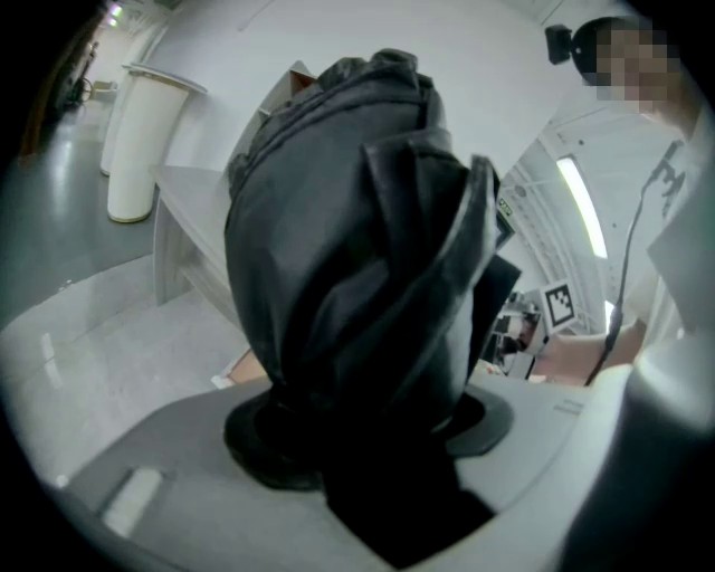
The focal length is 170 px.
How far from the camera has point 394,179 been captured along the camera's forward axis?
0.202ft

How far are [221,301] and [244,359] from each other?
1.655ft

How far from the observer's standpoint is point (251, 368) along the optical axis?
361 millimetres

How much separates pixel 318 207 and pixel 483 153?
0.842 metres

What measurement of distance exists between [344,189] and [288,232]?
0.092 ft

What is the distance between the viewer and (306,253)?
63 mm

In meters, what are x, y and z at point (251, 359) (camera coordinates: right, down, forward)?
(-0.281, 0.189, 0.364)

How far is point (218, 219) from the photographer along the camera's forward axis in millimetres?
388

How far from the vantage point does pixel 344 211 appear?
0.061 metres

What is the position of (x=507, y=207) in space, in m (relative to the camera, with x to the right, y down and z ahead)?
(2.690, -1.448, 2.386)

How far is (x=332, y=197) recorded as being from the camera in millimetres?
61

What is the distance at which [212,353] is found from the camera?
2.221 feet

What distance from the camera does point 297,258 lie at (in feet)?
0.208

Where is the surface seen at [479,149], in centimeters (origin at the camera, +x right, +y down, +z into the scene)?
(47.8, -55.6, 49.2)

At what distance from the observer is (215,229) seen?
35.6 cm
